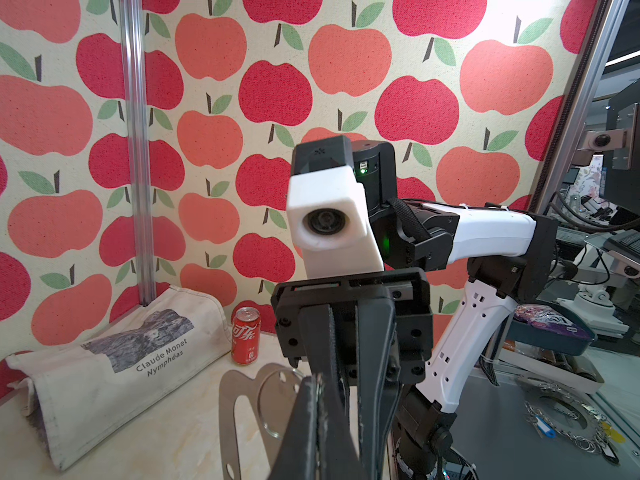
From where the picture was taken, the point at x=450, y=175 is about 65.1cm away.
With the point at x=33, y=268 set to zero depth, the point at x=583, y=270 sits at 11.0cm.
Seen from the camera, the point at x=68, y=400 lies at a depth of 42.9cm.
